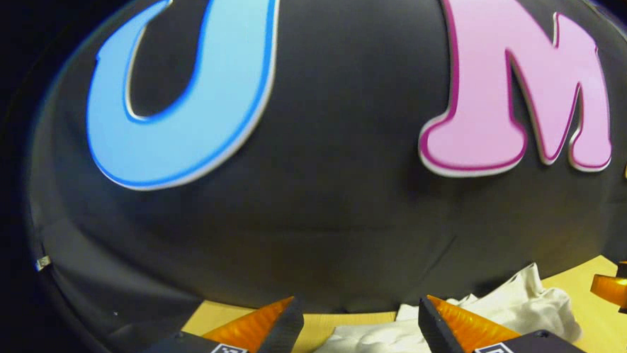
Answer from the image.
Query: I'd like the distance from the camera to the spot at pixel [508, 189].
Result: 0.177 m.
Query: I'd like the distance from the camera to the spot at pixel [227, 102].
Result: 0.185 m.
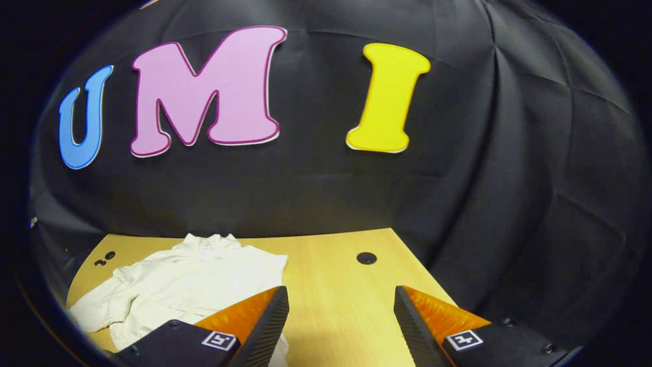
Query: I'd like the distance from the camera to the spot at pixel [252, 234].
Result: 0.590 m.
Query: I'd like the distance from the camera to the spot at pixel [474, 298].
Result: 0.519 m.
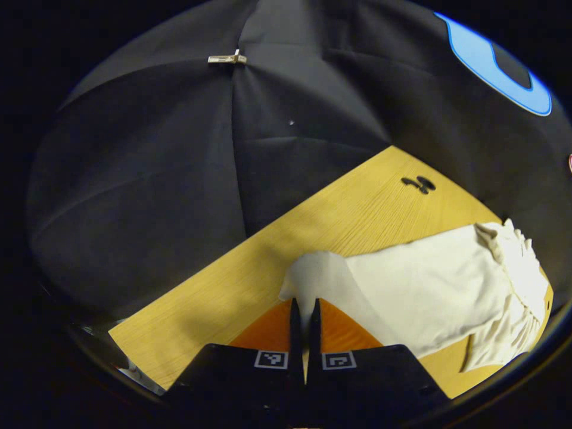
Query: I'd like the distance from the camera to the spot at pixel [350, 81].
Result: 0.362 m.
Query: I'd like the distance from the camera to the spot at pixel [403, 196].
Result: 0.295 m.
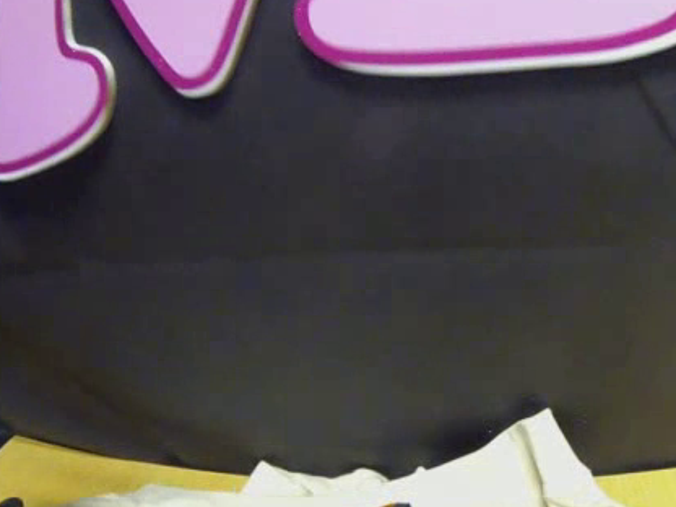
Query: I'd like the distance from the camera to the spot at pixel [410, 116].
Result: 0.206 m.
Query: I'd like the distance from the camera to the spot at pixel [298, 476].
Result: 0.391 m.
